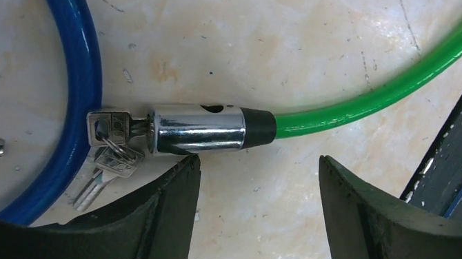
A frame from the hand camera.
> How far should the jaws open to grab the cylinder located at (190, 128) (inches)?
0.8 in
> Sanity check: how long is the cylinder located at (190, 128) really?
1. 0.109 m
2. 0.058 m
2
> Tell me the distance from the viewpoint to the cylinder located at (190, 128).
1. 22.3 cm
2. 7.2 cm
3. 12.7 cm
3
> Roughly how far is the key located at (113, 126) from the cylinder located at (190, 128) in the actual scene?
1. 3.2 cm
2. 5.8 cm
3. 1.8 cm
1
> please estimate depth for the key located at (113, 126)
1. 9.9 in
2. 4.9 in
2
